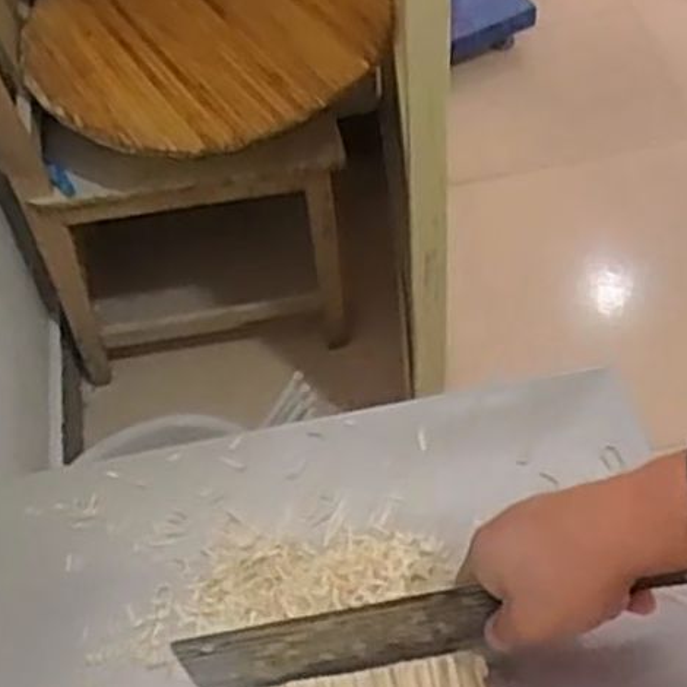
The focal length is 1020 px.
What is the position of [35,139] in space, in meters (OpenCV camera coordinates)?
(-0.395, -0.261, 1.283)

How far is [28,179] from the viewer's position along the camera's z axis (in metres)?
1.31

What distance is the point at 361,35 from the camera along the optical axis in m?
1.29

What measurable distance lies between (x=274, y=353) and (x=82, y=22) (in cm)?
62.7

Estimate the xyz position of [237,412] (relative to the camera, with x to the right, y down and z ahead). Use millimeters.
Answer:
(-180, 117, 1737)

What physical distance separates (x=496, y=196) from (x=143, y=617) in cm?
137.2

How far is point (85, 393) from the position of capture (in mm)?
1677

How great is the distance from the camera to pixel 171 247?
1757 mm

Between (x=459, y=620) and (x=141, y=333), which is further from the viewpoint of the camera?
(x=141, y=333)

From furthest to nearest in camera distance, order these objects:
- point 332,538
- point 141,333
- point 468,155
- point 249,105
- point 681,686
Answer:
point 468,155, point 141,333, point 249,105, point 681,686, point 332,538

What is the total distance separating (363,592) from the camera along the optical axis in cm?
65.6

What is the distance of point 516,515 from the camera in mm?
559

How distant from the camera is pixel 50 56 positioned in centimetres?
128.4

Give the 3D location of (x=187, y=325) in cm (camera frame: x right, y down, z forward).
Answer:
(-25.4, -3.0, 165.7)

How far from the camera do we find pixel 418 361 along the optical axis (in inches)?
51.69

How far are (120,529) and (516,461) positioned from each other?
0.27 metres

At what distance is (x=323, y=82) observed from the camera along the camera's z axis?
4.078 ft

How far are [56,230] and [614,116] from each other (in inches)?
42.62

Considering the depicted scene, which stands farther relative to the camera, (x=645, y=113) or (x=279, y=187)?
(x=645, y=113)

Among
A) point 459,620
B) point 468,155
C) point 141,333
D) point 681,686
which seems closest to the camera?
point 459,620

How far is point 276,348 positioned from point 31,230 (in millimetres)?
485

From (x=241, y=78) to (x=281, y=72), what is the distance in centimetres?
5.1
